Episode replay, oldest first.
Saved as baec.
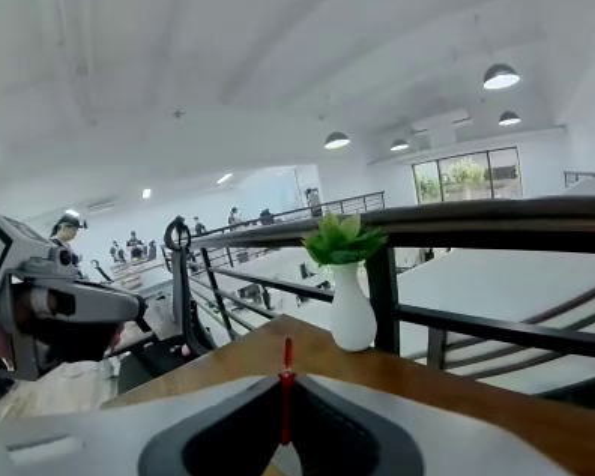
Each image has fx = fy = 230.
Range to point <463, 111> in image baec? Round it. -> 505 cm
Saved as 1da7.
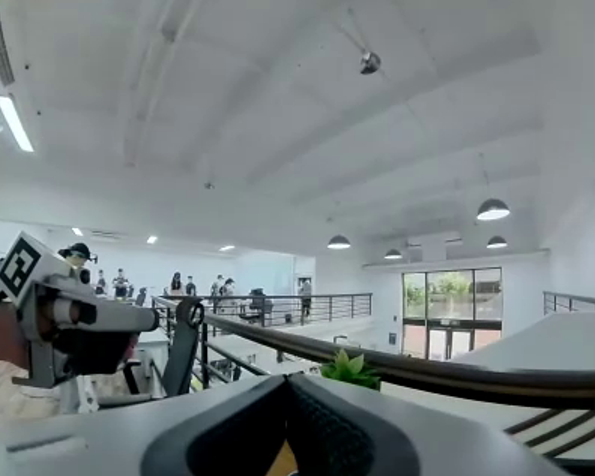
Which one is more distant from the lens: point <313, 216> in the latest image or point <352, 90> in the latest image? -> point <313, 216> in the latest image
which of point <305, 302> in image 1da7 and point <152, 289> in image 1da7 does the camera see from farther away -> point <305, 302> in image 1da7
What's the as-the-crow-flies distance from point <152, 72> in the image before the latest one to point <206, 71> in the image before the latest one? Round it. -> 94 cm
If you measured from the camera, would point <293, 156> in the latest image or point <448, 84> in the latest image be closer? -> point <448, 84> in the latest image
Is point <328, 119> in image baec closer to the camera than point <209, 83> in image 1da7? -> nope
